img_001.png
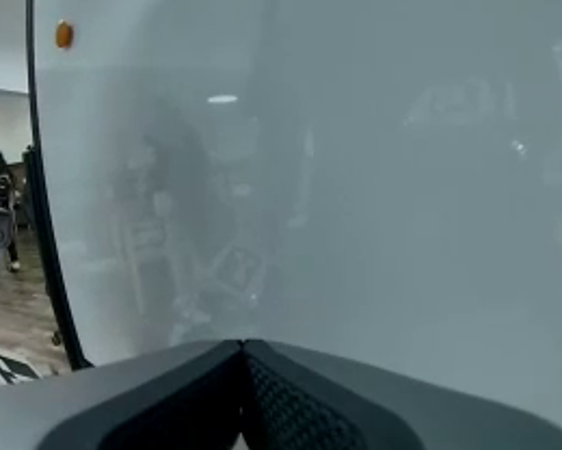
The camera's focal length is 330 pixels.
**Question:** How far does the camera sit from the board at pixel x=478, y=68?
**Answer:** I'd say 126 millimeters.

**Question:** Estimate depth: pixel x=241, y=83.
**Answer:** That's 189 millimeters.

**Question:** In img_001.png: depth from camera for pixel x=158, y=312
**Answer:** Somewhere near 296 millimeters.

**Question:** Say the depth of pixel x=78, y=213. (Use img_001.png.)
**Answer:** It's roughly 341 millimeters from the lens.

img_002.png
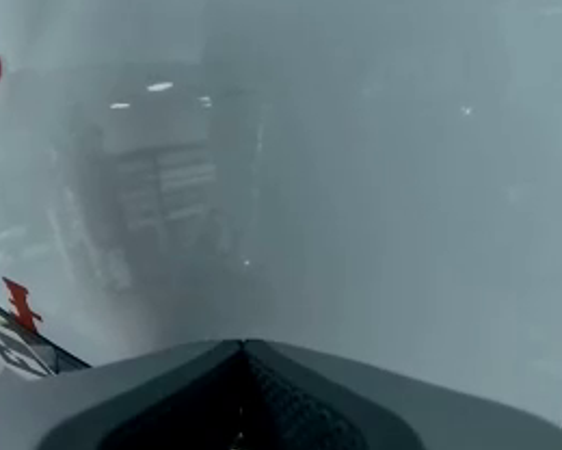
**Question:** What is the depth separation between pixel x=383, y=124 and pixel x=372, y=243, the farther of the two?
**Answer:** It's 23 millimeters deeper.

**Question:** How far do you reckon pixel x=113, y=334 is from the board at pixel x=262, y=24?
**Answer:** 322 millimeters or so.

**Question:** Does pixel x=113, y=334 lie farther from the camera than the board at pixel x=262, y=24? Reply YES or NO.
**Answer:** YES

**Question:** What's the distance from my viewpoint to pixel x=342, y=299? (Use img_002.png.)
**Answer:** Depth: 187 millimeters.

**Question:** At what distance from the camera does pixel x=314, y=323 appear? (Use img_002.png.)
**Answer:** About 201 millimeters.

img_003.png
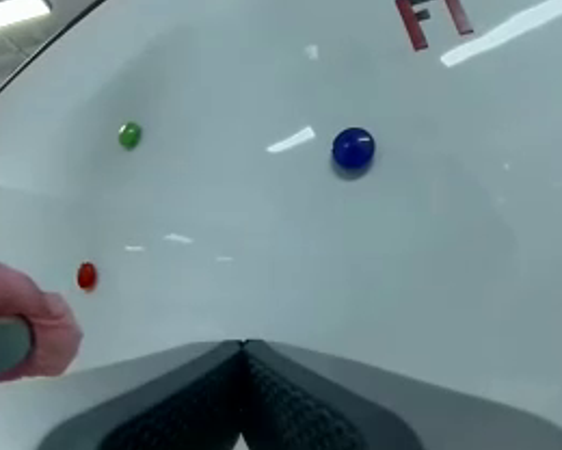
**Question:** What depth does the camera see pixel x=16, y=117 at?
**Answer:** It's 583 millimeters away.

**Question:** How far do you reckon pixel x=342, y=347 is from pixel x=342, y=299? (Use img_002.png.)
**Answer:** About 34 millimeters, straight-line.

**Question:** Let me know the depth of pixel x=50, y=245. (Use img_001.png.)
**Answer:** Close to 400 millimeters.

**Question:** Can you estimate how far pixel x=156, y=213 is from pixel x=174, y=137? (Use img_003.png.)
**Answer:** About 86 millimeters.

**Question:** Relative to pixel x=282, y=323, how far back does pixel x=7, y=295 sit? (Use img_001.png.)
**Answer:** Pixel x=7, y=295 sits 2178 millimeters further back.

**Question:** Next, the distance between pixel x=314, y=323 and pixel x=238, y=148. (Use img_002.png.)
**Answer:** The distance is about 115 millimeters.

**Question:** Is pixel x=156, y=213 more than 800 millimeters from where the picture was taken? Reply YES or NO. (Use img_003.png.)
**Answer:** NO

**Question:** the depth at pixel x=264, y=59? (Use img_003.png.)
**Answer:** 297 millimeters from the camera.

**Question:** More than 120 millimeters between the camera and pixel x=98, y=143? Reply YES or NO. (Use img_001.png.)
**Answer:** YES

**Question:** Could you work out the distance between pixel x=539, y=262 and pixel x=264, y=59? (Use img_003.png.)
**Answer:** It's about 283 millimeters.

